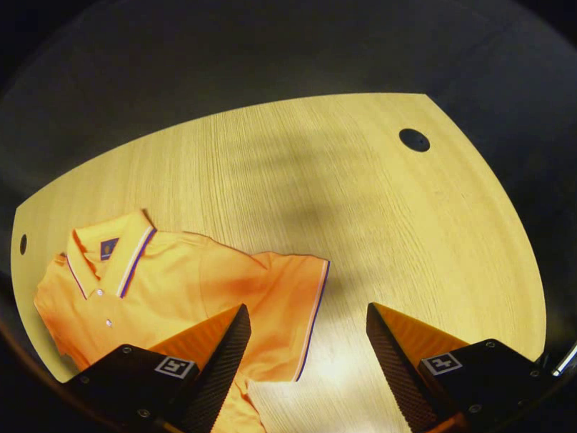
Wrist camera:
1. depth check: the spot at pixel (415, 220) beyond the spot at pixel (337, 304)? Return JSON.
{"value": true}
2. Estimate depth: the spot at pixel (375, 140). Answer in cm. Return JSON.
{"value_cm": 29.8}
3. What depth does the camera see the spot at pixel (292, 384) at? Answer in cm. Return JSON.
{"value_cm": 17.0}
